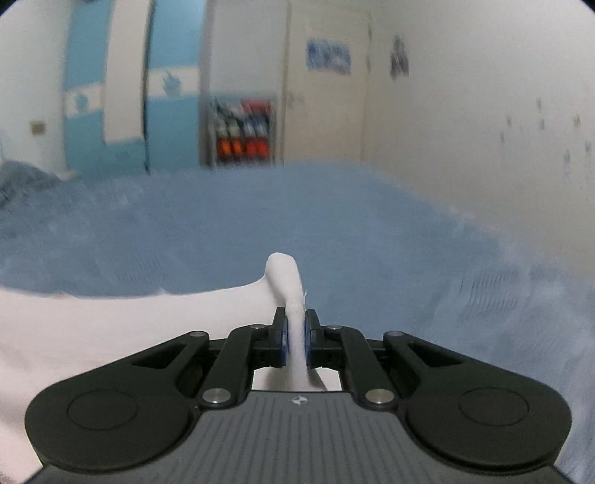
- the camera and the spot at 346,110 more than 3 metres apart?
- no
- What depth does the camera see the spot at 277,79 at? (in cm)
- 192 centimetres
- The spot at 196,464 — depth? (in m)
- 0.04 metres
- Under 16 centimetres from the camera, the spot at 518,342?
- no
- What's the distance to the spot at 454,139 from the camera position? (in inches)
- 54 inches
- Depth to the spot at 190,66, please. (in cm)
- 144 centimetres
